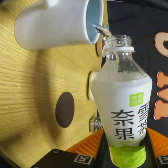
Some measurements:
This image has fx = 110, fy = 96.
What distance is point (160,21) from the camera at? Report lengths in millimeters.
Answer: Estimated at 540 millimeters.
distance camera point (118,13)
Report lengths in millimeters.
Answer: 636 millimeters from the camera.
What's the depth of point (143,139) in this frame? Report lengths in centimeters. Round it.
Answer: Roughly 9 centimeters.
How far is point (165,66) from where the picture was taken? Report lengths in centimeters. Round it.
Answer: Estimated at 51 centimeters.
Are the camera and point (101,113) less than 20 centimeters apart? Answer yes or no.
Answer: yes
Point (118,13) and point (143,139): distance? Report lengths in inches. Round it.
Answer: I'd say 35 inches.
